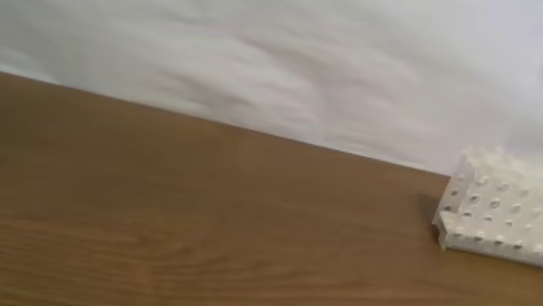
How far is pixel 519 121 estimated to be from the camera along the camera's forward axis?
0.61 metres

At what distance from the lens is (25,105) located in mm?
565

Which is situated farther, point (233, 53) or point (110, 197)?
point (233, 53)

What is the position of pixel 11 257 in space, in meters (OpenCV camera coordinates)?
(-0.178, 0.073, 0.355)

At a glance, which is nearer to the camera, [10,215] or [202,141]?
[10,215]

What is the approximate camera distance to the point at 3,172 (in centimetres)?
44.5

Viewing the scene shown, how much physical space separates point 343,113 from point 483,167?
21.1 centimetres

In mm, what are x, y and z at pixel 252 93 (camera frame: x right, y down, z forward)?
(-21, -71, 624)

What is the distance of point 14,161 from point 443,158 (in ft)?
1.59

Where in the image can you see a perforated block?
(531,214)

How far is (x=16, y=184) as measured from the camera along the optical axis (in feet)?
1.42

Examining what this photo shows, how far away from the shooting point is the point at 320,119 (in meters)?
0.63

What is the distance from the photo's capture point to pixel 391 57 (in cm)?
59.3

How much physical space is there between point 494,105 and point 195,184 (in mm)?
379

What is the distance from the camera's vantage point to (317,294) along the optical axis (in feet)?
1.26

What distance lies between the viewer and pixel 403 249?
46.8cm

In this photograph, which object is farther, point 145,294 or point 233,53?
point 233,53

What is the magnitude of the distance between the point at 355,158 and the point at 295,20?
7.17 inches
